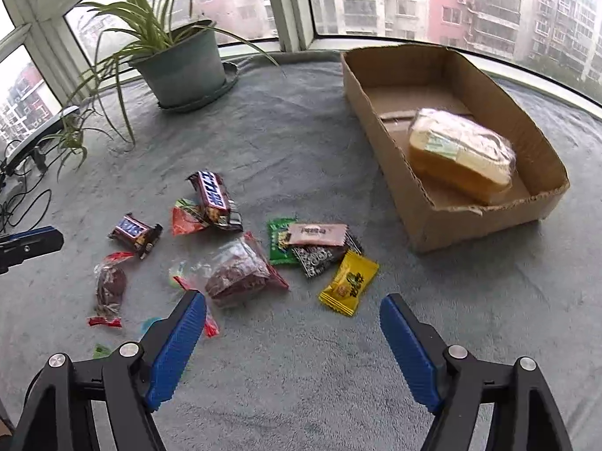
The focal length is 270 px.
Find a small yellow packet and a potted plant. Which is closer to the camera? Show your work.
Small yellow packet: pixel (356, 270), depth: about 19.7 cm
Potted plant: pixel (179, 63), depth: about 31.0 cm
Comparison: 19.7 < 31.0
Closer to the camera: small yellow packet
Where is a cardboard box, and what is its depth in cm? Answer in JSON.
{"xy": [389, 83], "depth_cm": 31.7}
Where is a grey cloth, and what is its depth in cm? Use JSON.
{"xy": [295, 410], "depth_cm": 15.5}
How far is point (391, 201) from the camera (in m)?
0.231
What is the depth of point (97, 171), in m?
0.358
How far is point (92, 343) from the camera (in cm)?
20.3
